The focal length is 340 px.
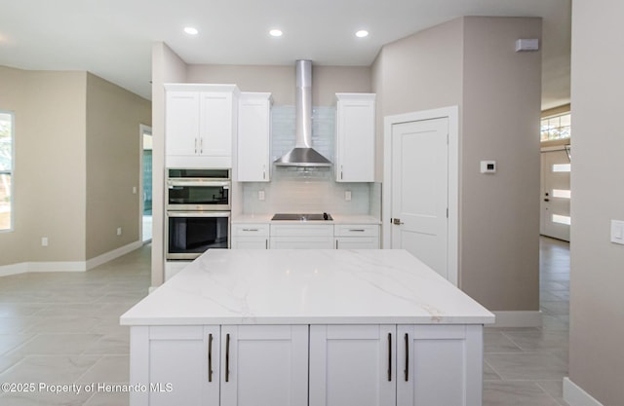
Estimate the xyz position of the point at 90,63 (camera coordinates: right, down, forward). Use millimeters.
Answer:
(-3022, -1899, 4660)

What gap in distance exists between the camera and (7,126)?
15.8 ft

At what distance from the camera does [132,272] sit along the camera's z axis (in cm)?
502

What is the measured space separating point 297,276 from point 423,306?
634 mm

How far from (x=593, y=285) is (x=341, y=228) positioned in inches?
95.1

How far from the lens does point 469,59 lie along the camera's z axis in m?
3.21

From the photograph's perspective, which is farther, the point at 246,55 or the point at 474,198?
the point at 246,55

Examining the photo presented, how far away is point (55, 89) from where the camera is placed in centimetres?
496

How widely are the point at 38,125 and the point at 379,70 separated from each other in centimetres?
487

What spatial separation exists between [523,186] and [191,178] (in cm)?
341

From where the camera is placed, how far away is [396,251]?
7.53ft

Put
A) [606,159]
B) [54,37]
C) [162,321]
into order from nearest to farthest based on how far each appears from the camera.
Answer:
[162,321] < [606,159] < [54,37]

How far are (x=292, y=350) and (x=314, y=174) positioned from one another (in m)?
3.60

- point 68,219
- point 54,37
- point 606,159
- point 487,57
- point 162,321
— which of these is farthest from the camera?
point 68,219

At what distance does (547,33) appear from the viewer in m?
3.65

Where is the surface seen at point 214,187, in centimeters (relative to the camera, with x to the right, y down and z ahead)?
(-111, -18, 388)

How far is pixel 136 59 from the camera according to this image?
448 cm

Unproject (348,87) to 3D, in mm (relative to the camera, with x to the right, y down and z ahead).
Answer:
(497, -1577, 4648)

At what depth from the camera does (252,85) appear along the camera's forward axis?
15.1ft

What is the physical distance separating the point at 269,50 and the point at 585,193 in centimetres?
345

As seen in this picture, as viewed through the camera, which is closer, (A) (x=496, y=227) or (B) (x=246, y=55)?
(A) (x=496, y=227)

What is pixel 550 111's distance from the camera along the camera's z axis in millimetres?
7688

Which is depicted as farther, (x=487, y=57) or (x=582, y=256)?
(x=487, y=57)
